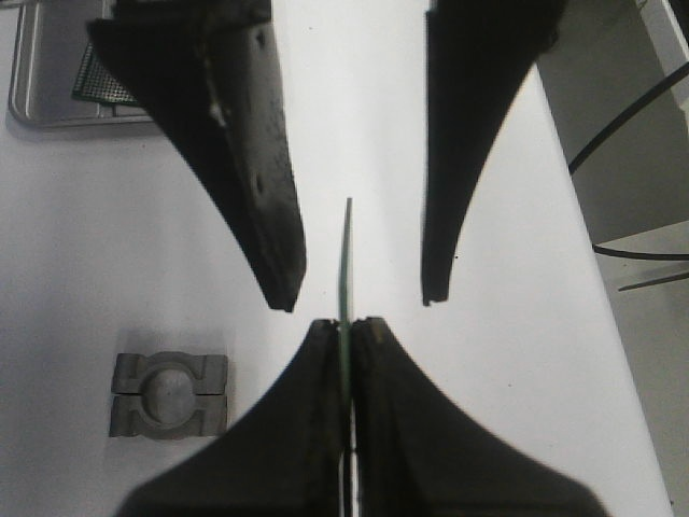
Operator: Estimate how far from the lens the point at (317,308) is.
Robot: The point at (317,308) appears at a camera distance of 282 millimetres.
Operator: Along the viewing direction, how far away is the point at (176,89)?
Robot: The point at (176,89) has a depth from the camera of 93 millimetres.
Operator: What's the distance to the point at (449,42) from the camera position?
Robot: In camera coordinates, the point at (449,42) has a depth of 86 millimetres.
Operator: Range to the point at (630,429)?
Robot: The camera sees the point at (630,429) at a depth of 272 millimetres.
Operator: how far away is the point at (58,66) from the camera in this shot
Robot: The depth of the point at (58,66) is 318 millimetres.
